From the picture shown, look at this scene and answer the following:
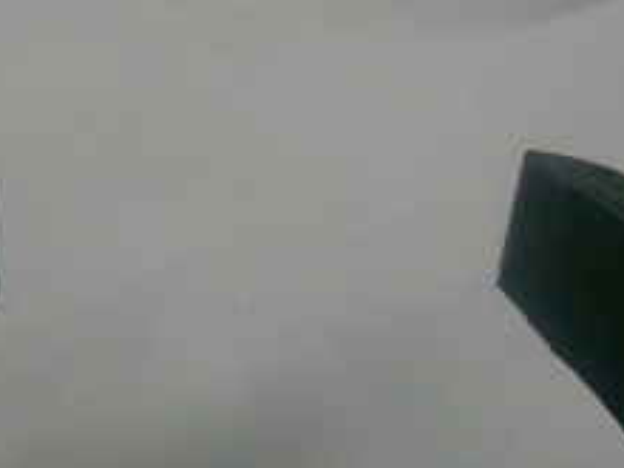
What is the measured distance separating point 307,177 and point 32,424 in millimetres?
114

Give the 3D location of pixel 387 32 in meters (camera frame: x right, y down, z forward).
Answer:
(0.032, -0.089, 0.278)

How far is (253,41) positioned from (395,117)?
7.5cm

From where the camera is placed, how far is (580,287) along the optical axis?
0.296ft

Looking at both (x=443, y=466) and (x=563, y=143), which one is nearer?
(x=443, y=466)

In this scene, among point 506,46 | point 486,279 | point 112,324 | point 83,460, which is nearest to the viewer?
point 83,460

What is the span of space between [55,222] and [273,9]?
15.6 centimetres

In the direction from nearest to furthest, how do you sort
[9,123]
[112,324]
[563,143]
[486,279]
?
[112,324]
[486,279]
[9,123]
[563,143]

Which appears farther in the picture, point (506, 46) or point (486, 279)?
point (506, 46)

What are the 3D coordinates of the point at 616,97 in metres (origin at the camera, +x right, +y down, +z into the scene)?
(0.117, -0.053, 0.256)

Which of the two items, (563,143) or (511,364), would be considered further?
(563,143)

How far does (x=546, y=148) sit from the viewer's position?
0.230 metres

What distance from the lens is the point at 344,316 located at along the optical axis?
17.0 centimetres

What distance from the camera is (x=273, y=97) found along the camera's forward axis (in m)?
0.237

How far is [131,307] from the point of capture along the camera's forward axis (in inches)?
6.44

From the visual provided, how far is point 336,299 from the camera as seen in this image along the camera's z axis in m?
0.174

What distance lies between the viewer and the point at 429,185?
21.1 cm

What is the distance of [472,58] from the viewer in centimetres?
26.8

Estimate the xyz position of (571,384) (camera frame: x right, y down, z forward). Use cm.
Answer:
(6.3, 3.7, 16.4)

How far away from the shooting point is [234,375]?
154 mm

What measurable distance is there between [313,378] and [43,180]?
110 mm

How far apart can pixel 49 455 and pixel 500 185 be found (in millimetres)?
159

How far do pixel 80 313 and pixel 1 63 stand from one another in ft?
0.447
